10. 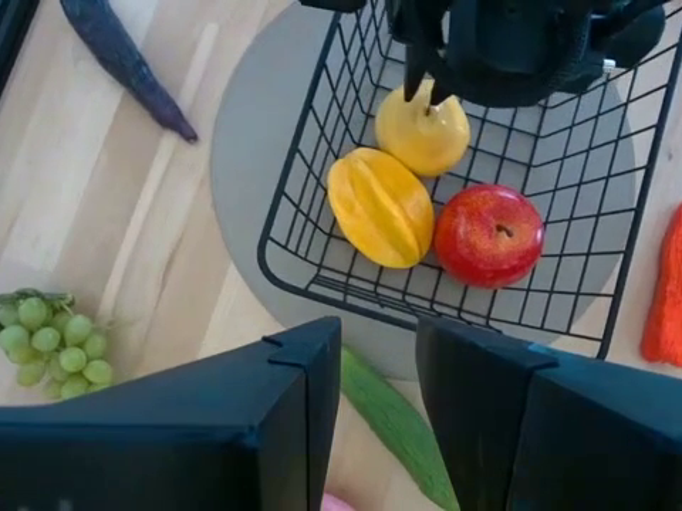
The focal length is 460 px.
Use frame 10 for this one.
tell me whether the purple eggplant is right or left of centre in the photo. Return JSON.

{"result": "left"}

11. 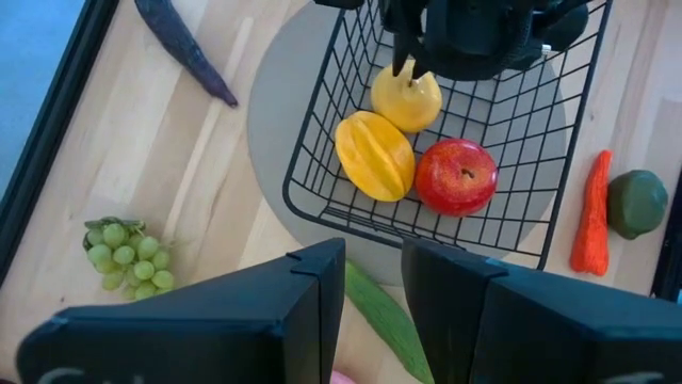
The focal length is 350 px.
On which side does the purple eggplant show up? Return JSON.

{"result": "left"}

